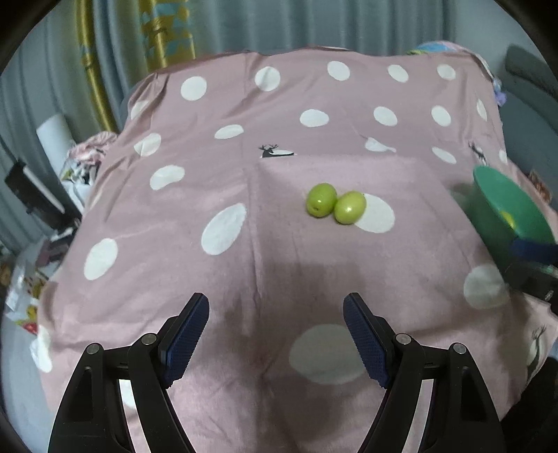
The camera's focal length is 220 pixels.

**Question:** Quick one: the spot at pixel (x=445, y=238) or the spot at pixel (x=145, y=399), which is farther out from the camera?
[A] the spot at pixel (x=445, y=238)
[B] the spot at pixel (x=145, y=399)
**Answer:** [A]

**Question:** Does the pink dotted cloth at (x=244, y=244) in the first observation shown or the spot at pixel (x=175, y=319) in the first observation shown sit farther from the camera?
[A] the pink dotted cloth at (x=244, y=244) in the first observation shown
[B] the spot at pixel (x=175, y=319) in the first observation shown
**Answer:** [A]

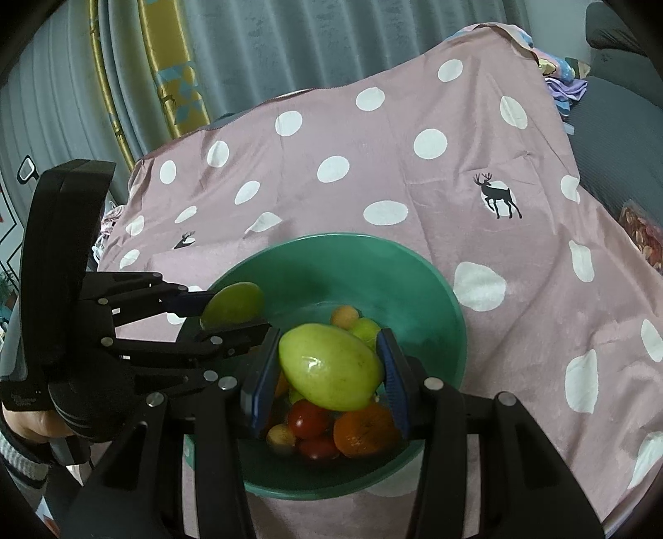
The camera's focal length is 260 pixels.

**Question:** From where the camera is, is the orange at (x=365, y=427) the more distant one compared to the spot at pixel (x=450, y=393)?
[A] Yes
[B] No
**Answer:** [A]

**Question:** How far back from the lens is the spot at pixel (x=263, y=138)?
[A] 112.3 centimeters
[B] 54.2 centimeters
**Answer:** [B]

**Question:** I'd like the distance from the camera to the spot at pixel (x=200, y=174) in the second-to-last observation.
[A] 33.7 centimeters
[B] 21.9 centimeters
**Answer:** [A]

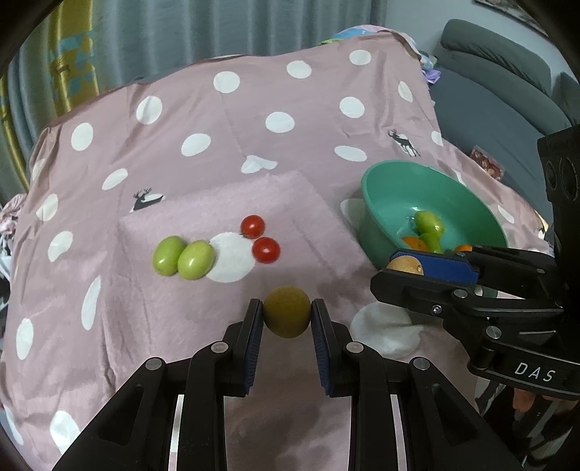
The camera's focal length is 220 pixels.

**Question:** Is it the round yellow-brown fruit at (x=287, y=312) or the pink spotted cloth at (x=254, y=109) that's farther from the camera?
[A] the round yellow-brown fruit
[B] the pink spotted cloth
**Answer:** [B]

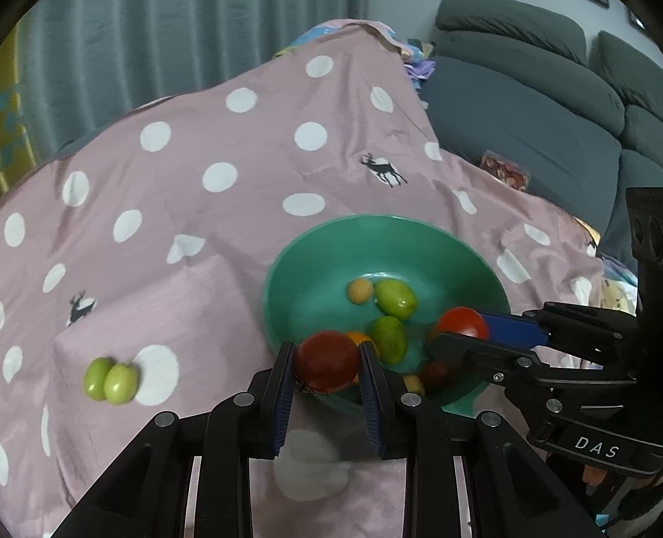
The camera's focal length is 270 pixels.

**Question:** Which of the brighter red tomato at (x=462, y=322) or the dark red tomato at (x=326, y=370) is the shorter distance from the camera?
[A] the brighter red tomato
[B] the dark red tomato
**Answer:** [B]

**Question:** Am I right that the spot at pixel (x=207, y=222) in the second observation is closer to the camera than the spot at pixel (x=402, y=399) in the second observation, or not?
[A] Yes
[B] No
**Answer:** [B]

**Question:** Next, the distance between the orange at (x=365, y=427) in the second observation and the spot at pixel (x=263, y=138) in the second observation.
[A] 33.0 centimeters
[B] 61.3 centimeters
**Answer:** [B]

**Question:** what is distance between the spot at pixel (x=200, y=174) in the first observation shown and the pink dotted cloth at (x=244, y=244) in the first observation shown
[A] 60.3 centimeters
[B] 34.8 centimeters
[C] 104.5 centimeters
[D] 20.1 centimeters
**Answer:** [D]

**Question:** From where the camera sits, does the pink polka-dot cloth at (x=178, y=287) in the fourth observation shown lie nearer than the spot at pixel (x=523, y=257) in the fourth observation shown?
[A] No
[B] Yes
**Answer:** [B]

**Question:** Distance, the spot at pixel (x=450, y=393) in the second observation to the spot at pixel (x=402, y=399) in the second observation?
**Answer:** 1.5 centimeters

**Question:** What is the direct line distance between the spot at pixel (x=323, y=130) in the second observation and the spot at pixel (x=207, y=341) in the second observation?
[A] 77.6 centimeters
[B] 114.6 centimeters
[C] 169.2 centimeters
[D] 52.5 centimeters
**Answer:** [D]

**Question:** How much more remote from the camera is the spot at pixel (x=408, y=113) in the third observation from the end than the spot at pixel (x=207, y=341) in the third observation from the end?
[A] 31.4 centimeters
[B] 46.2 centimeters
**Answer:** [A]

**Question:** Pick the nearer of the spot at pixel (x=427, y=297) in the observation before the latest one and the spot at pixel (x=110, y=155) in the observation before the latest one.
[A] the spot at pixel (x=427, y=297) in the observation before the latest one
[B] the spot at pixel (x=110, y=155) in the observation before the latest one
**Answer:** [A]

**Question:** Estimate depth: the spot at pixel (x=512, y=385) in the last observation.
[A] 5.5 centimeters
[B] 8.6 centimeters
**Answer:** [B]

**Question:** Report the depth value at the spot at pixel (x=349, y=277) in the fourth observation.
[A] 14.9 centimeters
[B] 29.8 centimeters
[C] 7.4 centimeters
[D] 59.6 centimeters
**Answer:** [B]

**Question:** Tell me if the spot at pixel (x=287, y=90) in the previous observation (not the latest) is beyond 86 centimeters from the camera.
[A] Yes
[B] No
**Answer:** [B]

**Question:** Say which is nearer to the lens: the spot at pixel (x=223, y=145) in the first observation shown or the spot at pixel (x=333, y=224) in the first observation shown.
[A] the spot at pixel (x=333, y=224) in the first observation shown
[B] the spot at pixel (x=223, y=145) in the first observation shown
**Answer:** [A]

